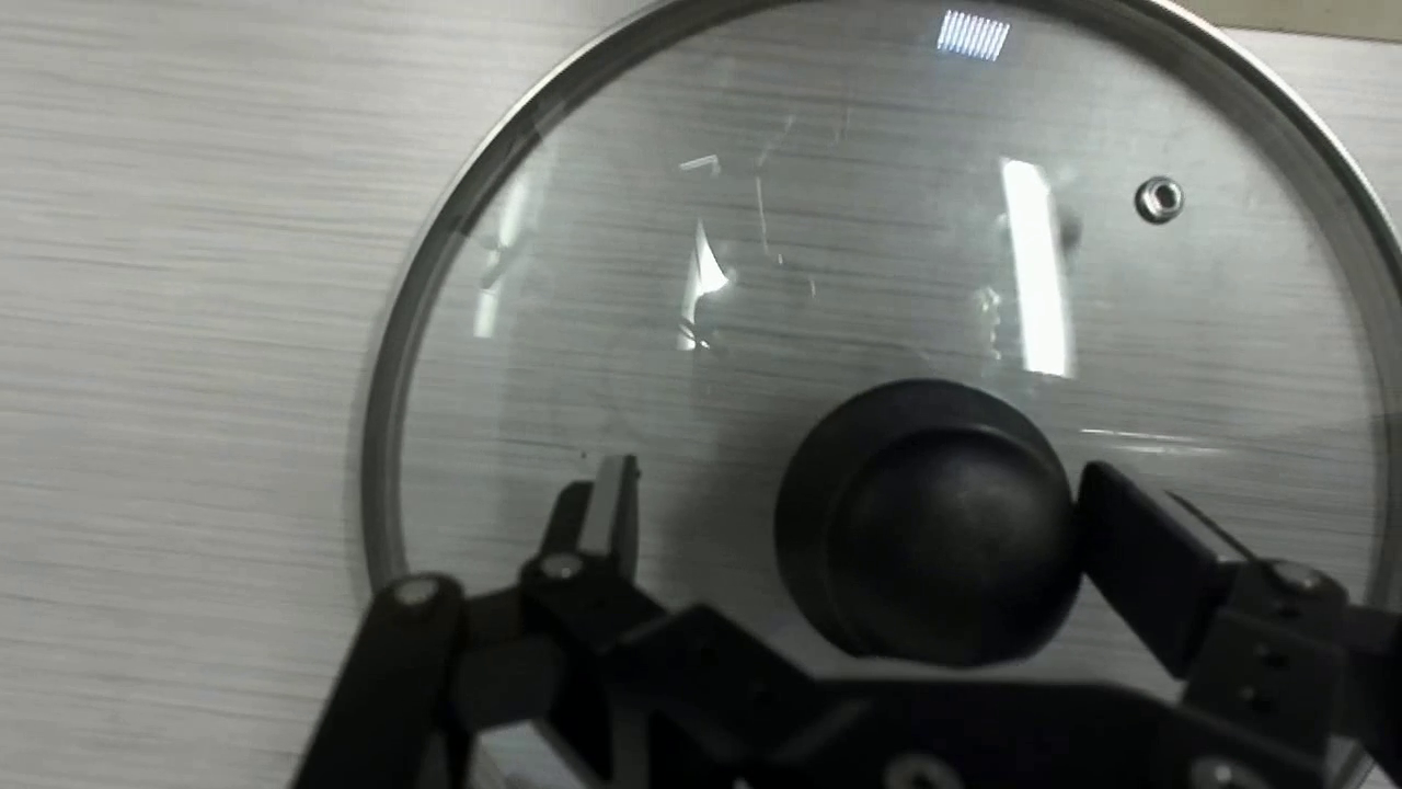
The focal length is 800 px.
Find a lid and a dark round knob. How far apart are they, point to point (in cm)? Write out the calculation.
Lid: at (811, 201), depth ≈ 19.0 cm
Dark round knob: at (922, 516), depth ≈ 14.1 cm
Gap across the image ≈ 6.9 cm
Depth gap = 19.0 - 14.1 = 4.9 cm
Total distance = √(gap across the image² + depth gap²) = √(6.9² + 4.9²) = 8.5 cm
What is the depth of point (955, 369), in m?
0.192
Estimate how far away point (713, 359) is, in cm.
19.4
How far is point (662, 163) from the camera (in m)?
0.190
